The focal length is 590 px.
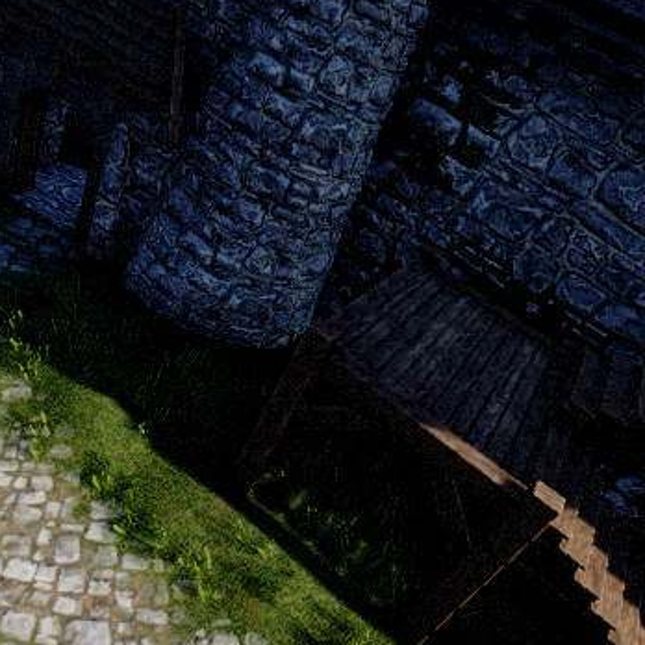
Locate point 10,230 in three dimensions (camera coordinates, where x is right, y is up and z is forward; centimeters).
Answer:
(-645, 190, 1179)

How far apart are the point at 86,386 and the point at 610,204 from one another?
8.93m

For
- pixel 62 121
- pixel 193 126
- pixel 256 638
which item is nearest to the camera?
pixel 256 638

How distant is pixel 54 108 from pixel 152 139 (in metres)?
4.22

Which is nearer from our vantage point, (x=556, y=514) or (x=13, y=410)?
(x=556, y=514)

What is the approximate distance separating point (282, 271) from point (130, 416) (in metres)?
3.64

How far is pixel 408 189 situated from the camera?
454 inches

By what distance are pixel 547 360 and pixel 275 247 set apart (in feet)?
15.7

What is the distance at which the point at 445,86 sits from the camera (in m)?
10.6

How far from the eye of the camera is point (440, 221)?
11.4 metres

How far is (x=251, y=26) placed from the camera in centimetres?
923

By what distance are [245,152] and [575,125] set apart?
213 inches

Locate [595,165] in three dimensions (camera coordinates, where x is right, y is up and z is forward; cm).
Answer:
(444, 258, 989)

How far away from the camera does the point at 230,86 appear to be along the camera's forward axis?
9492 millimetres

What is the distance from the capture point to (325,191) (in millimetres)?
9889

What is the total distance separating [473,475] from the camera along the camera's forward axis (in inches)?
260

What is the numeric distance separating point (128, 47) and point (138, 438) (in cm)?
638

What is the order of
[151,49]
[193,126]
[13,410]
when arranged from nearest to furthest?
1. [13,410]
2. [151,49]
3. [193,126]

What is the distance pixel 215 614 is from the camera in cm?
746

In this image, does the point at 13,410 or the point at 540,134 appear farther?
the point at 540,134

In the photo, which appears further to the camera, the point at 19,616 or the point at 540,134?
the point at 540,134

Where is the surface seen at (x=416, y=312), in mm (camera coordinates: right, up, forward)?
(1343, 165, 8781)

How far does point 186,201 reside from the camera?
1072cm
